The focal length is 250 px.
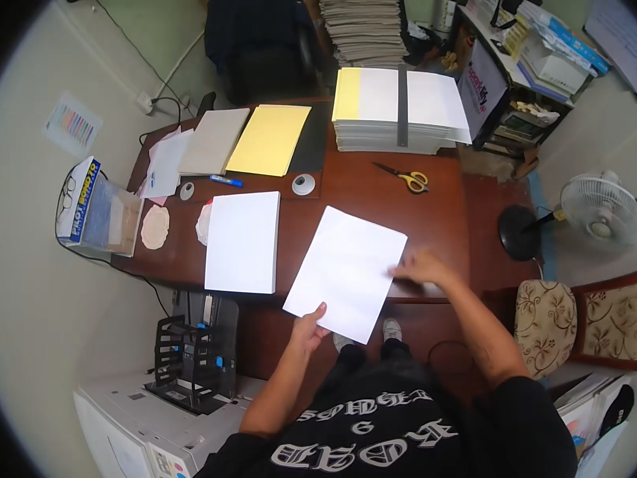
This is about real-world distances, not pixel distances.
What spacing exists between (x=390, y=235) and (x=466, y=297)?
0.256 meters

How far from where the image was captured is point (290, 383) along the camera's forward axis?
0.411 metres

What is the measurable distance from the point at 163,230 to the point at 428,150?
91.1 centimetres

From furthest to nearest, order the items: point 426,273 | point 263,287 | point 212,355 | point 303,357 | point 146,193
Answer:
point 212,355, point 146,193, point 263,287, point 303,357, point 426,273

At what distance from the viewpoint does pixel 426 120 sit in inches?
19.86

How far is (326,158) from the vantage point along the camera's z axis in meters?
0.702

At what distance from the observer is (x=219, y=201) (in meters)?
0.687

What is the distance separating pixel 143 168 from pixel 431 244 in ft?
3.770

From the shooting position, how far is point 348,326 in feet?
1.741

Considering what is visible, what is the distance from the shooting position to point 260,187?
2.363ft

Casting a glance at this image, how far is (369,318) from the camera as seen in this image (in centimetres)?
52.7

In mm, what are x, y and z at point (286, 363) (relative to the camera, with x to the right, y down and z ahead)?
(-68, 251, 448)

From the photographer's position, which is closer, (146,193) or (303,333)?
(303,333)

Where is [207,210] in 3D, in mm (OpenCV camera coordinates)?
(-358, -91, 725)

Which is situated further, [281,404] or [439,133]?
[439,133]

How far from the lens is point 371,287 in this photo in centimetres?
54.2

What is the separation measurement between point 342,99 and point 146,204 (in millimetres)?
837

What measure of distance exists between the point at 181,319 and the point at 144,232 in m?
0.475

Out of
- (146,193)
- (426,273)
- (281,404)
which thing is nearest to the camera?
(281,404)

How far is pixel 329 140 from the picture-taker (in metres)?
0.718

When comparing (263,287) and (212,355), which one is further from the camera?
(212,355)

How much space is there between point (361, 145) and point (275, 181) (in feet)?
0.889

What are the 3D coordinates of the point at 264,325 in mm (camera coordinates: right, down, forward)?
(-242, 380, 1023)
